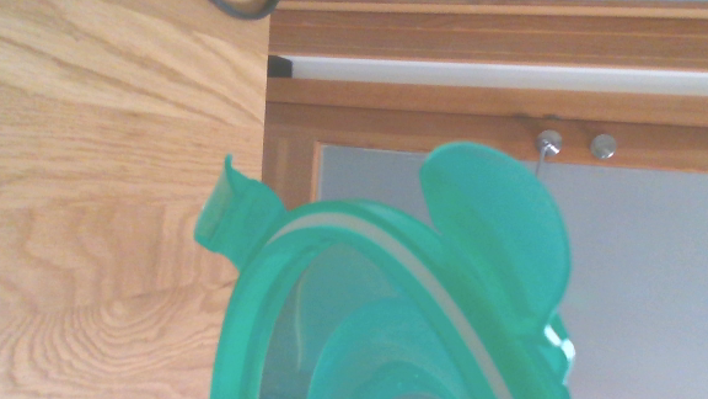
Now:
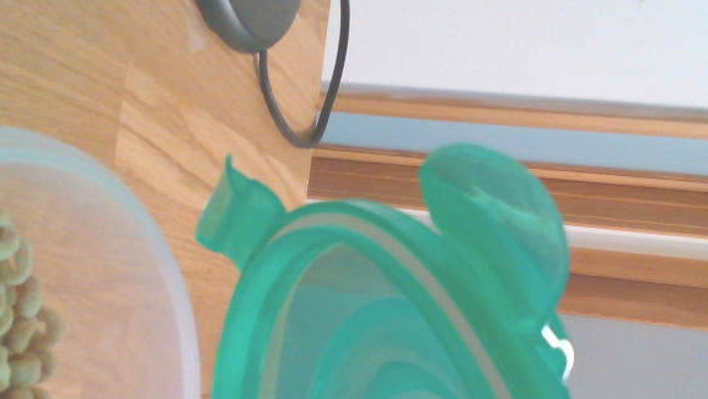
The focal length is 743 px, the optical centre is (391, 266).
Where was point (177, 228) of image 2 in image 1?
[68, 127]
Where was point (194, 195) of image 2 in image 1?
[86, 89]
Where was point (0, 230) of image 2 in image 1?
out of view
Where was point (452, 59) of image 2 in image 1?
out of view
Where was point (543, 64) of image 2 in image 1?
out of view
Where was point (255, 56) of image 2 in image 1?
out of view
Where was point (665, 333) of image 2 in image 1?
out of view
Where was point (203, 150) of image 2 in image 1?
[93, 39]
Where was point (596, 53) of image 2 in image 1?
out of view
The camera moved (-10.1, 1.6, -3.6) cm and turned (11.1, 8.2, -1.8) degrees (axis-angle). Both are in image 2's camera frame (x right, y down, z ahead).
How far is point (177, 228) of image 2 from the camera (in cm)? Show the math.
In image 1: (68, 127)
Lens distortion: small
With the camera's turn undone = (68, 127) rotated by (-11.1, -8.2, 1.8) degrees = (-57, 255)
Disparity in x = -57 − 177 = -234 px
Pixels from centre = -57 − 391 = -448 px
Depth = (focal length × move right − pixels from centre × move ahead) ÷ disparity = (743 × (-10.1) − (-448) × (-3.6)) ÷ (-234) = (-7504.3 − 1612.8) ÷ (-234) = -9117.1 ÷ (-234) = 39.0 cm
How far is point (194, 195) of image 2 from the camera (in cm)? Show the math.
In image 1: (86, 89)
Lens distortion: small
With the camera's turn undone = (86, 89) rotated by (-11.1, -8.2, 1.8) degrees = (-32, 218)
Disparity in x = -32 − 194 = -226 px
Pixels from centre = -32 − 391 = -423 px
Depth = (focal length × move right − pixels from centre × move ahead) ÷ disparity = (743 × (-10.1) − (-423) × (-3.6)) ÷ (-226) = (-7504.3 − 1522.8) ÷ (-226) = -9027.1 ÷ (-226) = 39.9 cm
